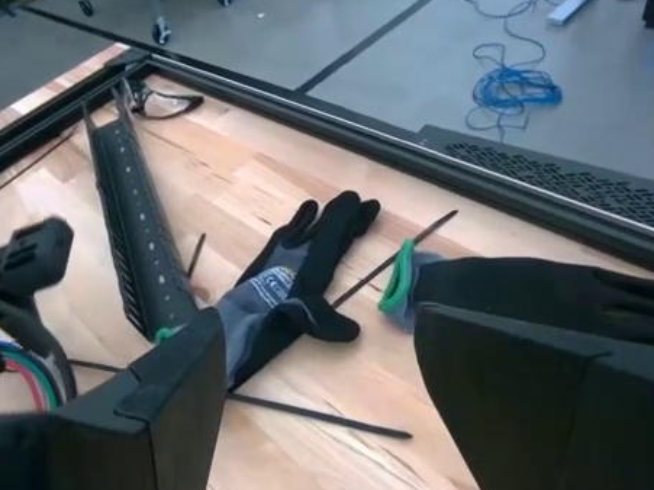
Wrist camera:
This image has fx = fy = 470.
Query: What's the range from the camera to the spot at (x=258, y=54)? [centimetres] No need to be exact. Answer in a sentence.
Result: The spot at (x=258, y=54) has a depth from the camera of 253 centimetres.
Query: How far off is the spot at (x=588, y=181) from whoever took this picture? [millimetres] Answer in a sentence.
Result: The spot at (x=588, y=181) sits 797 millimetres from the camera.
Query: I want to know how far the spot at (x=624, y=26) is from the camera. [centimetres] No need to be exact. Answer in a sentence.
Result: The range from the camera to the spot at (x=624, y=26) is 216 centimetres.
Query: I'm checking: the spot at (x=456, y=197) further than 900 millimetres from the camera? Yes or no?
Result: No.
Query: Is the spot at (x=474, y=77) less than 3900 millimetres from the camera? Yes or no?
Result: Yes.
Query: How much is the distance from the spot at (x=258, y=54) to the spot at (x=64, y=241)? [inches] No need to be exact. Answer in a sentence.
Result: A string stretched from the spot at (x=258, y=54) to the spot at (x=64, y=241) would measure 97 inches.
